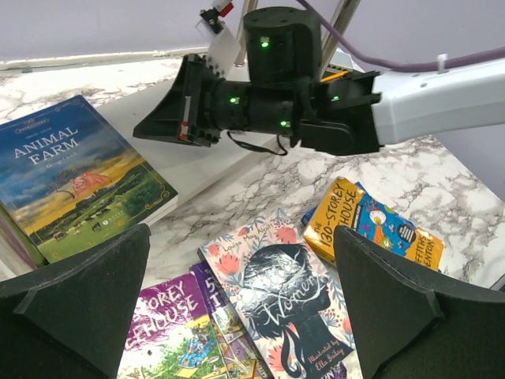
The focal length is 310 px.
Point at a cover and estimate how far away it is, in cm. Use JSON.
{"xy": [286, 299], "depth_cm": 37.2}
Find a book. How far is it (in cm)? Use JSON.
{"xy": [170, 343], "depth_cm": 33.2}
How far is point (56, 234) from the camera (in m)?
0.310
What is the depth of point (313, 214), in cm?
46.3
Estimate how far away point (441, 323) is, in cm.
6.5
